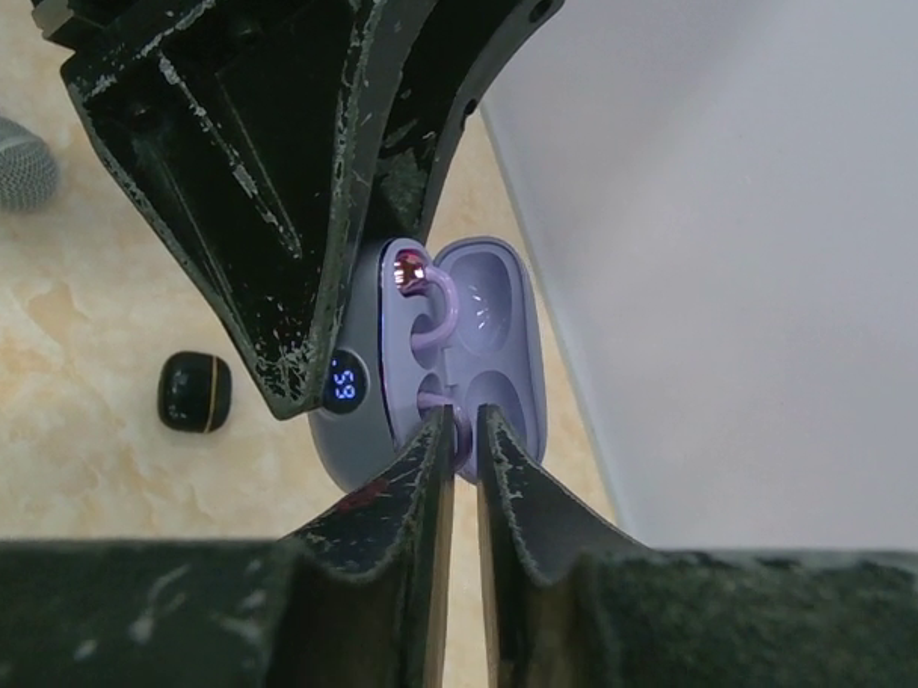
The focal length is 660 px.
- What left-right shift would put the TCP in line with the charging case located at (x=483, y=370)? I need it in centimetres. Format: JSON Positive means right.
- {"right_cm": 0.4}
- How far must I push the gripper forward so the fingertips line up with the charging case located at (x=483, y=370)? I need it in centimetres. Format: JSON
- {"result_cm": 1.4}
